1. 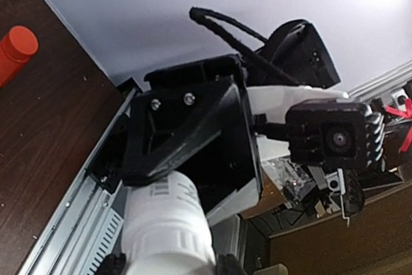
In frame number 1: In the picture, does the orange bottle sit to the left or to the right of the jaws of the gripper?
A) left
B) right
A
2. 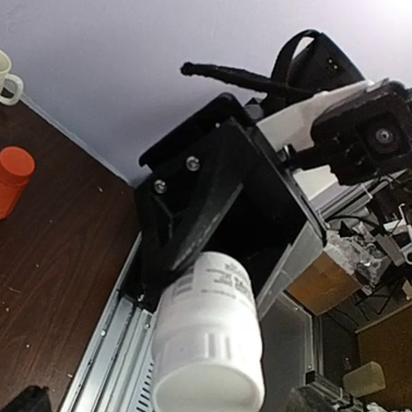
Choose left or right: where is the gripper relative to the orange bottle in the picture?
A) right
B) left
A
